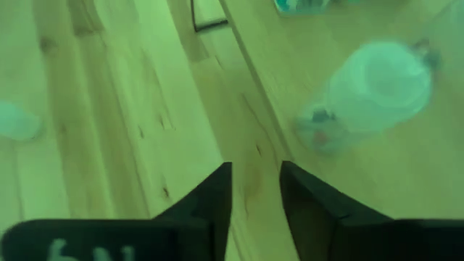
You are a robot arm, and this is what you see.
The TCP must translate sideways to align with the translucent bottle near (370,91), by 4.7 cm right.
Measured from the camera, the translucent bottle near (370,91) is 9.8 cm away.
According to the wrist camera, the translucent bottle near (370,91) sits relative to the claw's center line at 3.7 cm up.
